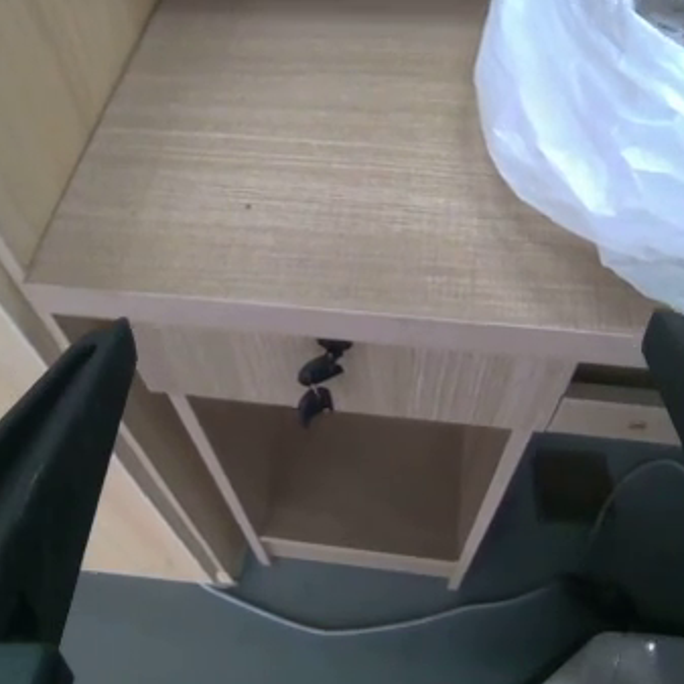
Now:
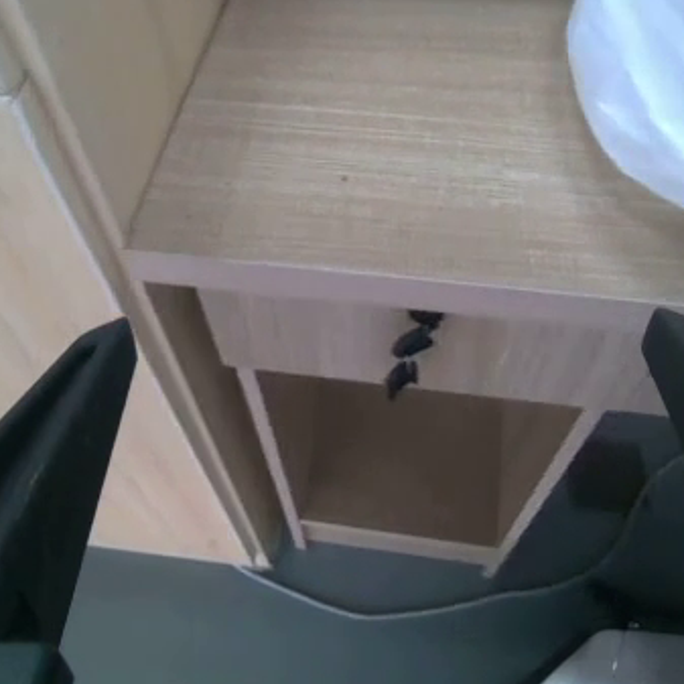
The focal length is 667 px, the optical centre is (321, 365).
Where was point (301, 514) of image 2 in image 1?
[261, 532]
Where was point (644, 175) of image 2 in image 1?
[538, 201]
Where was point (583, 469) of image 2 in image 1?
[549, 480]
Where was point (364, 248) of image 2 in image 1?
[262, 278]
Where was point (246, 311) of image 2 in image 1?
[160, 340]
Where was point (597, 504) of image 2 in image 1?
[563, 515]
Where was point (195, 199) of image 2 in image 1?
[99, 231]
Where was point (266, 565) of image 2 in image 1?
[230, 582]
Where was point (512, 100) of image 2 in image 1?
[423, 123]
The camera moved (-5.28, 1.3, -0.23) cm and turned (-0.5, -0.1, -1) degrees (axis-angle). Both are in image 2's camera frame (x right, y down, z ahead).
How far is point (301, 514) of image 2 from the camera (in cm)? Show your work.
Same point in image 1: (261, 532)
Lens distortion: small
With the camera's turn undone = (261, 532) rotated by (0.5, 0.1, 1) degrees = (259, 525)
Shift in x = 259 - 301 = -42 px
Pixels from centre = 259 - 321 = -62 px
Depth = (focal length · move right - pixels from centre · move ahead) / shift = (667 · (-5.28) - (-62) · (-0.23)) / (-42) = (-3521.76 - 14.26) / (-42) = -3536.02 / (-42) = 84.2 cm
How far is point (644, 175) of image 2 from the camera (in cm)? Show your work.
Same point in image 1: (538, 201)
Lens distortion: small
With the camera's turn undone = (538, 201) rotated by (0.5, 0.1, 1) degrees = (543, 199)
Shift in x = 543 - 644 = -101 px
Pixels from centre = 543 - 321 = 222 px
Depth = (focal length · move right - pixels from centre · move ahead) / shift = (667 · (-5.28) - 222 · (-0.23)) / (-101) = (-3521.76 - (-51.06)) / (-101) = -3470.7 / (-101) = 34.4 cm
